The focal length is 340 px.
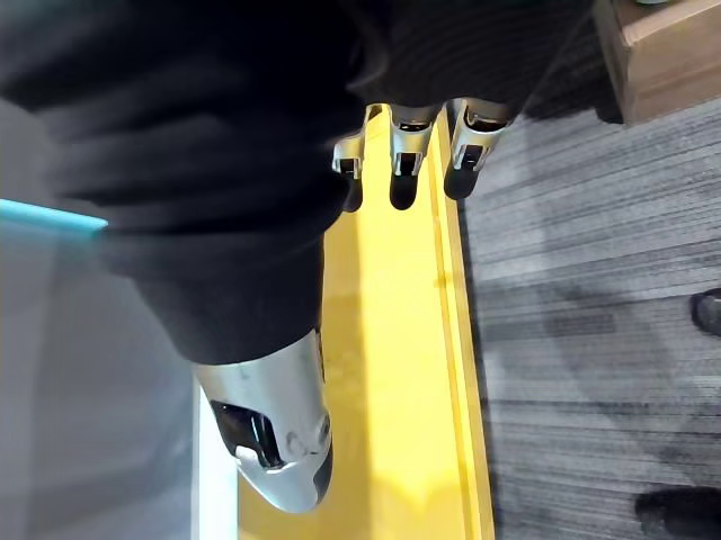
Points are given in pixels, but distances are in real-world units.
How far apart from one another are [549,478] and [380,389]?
30.5cm

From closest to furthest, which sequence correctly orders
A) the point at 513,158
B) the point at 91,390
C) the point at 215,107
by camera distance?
the point at 215,107 → the point at 513,158 → the point at 91,390

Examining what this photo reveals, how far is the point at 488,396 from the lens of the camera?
0.59 m

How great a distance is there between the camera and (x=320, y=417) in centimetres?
9.5

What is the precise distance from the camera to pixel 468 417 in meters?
0.42

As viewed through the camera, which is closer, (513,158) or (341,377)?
(341,377)

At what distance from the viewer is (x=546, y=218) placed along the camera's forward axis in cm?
57.5

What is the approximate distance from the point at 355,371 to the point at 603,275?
1.315 feet

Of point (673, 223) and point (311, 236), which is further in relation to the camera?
point (673, 223)

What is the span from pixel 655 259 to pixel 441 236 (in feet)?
1.02

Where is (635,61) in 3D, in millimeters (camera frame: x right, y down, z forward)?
(311, -241, 372)

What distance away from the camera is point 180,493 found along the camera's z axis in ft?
2.85

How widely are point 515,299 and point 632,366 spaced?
0.588ft

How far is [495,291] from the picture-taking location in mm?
608

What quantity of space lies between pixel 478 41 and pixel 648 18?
1.448 feet

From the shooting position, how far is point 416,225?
0.48 metres

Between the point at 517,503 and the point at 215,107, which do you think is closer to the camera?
the point at 215,107

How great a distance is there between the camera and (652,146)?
0.50 metres

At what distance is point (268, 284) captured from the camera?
0.213ft

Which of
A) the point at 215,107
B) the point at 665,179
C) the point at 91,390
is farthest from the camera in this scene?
the point at 91,390

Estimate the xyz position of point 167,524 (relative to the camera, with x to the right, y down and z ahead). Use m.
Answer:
(-0.454, 0.600, 0.839)

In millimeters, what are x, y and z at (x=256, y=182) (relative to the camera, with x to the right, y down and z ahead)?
(-15, -16, 54)

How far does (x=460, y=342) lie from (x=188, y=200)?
0.42 m
